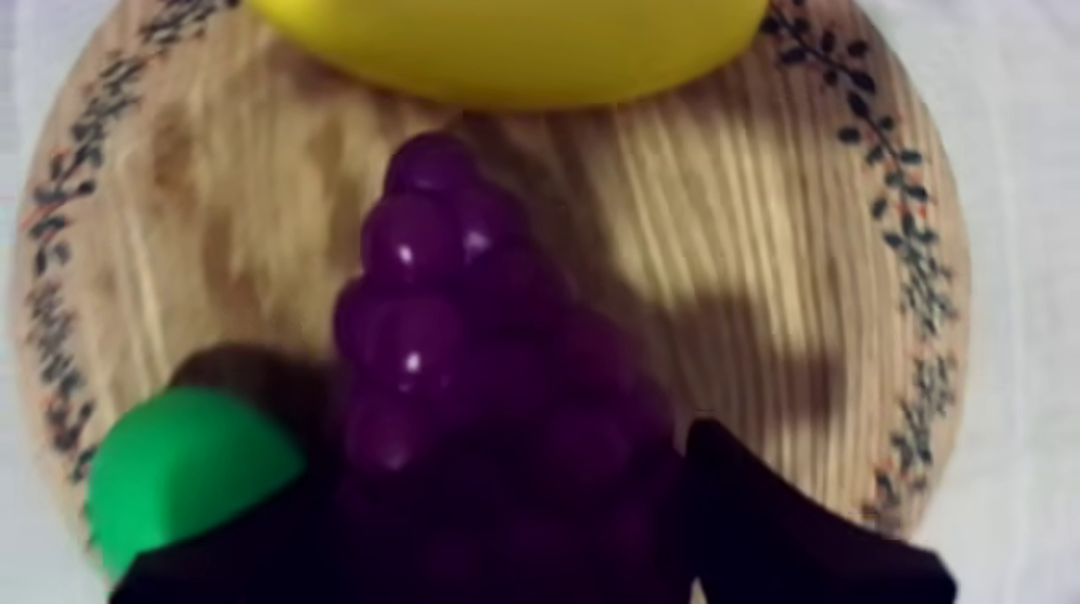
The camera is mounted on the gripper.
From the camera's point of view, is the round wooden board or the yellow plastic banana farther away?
the round wooden board
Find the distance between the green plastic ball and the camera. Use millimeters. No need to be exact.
112 mm
